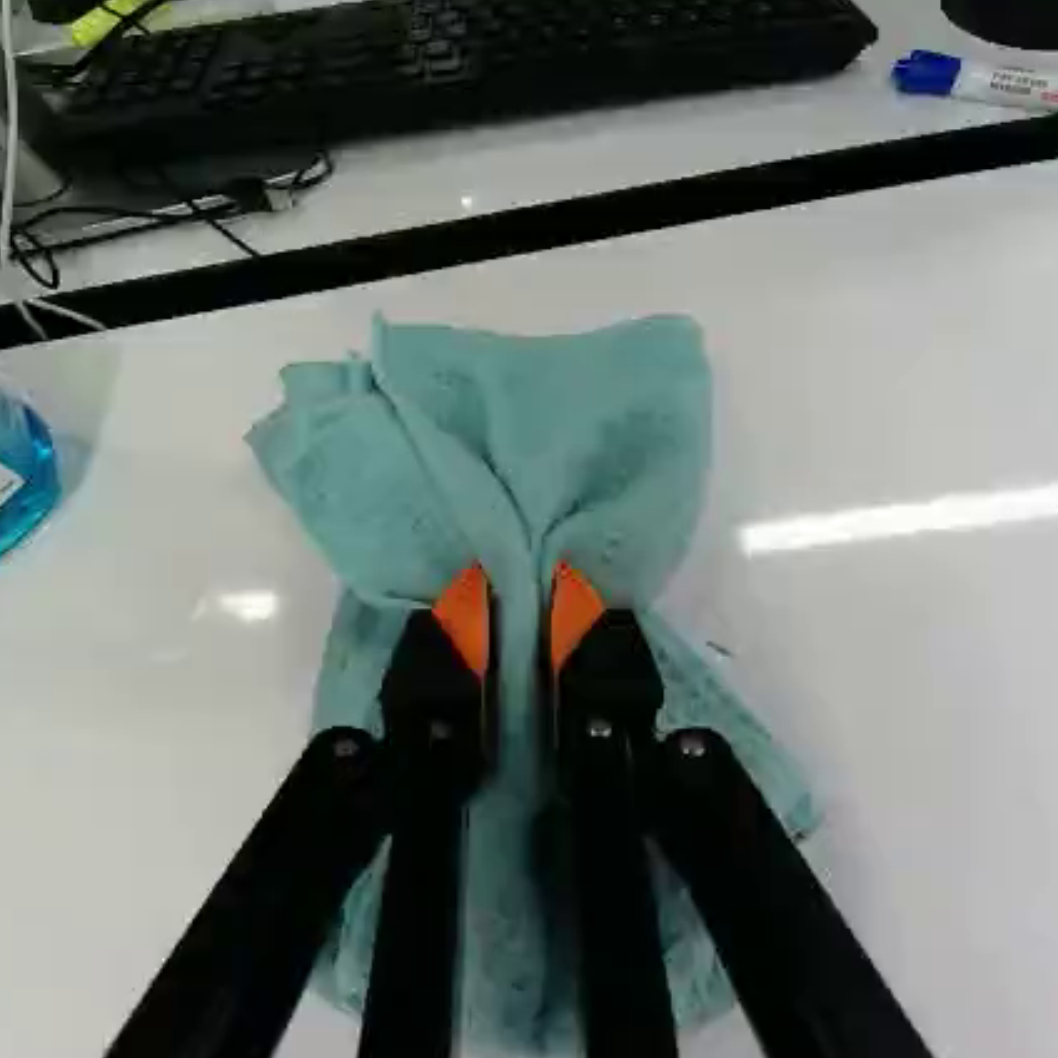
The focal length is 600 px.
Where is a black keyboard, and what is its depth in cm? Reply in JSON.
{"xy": [467, 58], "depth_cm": 31.3}
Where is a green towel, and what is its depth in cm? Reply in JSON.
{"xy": [545, 417], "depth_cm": 17.8}
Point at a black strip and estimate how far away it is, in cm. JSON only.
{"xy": [692, 210], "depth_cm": 30.2}
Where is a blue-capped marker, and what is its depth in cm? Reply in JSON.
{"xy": [1029, 91], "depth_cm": 28.4}
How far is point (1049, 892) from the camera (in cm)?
16.1
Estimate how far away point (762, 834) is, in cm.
10.5
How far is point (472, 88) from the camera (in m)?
0.312
